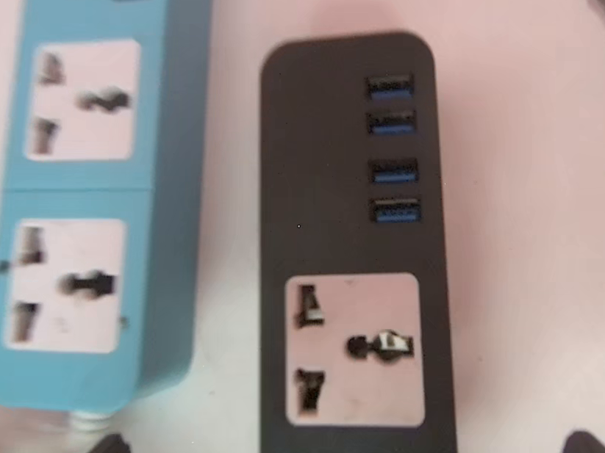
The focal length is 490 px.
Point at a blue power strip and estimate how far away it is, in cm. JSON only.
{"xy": [98, 109], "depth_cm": 15.2}
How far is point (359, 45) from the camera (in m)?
0.141
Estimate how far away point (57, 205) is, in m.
0.149
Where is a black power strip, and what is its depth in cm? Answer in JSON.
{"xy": [349, 167], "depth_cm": 13.5}
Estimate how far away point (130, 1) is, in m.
0.156
